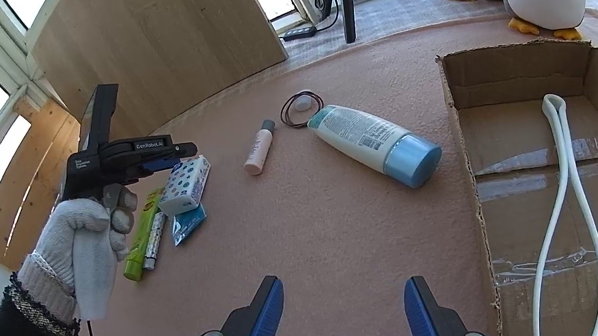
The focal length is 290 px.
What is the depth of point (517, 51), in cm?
18.6
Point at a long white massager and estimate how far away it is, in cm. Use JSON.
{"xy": [563, 163], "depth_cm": 15.9}
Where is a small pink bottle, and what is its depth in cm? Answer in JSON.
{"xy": [259, 148], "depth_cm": 30.6}
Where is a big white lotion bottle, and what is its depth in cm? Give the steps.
Pixel: (372, 144)
Endpoints: (362, 164), (384, 119)
Apparent size = sqrt((384 - 362)^2 + (164 - 119)^2) = 50 px
Real size: about 4.3 cm
Depth = focal length * real size / apparent size = 290 * 4.3 / 50 = 24.9 cm
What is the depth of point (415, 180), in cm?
21.4
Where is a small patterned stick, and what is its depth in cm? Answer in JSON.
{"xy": [154, 241], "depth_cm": 31.6}
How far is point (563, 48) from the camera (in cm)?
16.9
